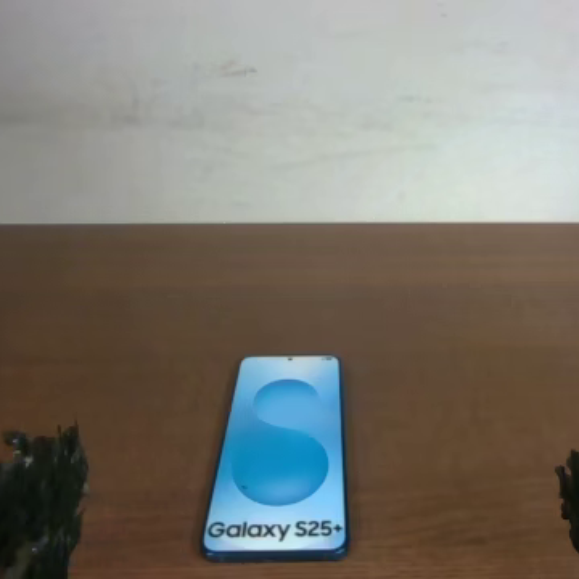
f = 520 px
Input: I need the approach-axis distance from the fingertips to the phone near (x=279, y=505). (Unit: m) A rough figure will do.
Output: 0.13 metres.
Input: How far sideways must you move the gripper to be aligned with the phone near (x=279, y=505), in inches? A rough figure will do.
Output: Left by 1 inch.
